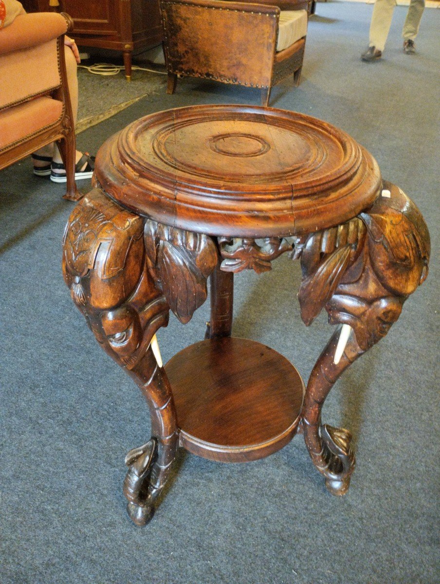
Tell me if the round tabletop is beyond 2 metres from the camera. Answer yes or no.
no
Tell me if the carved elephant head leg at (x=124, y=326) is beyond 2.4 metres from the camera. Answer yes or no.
no
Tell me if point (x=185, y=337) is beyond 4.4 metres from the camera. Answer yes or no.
no
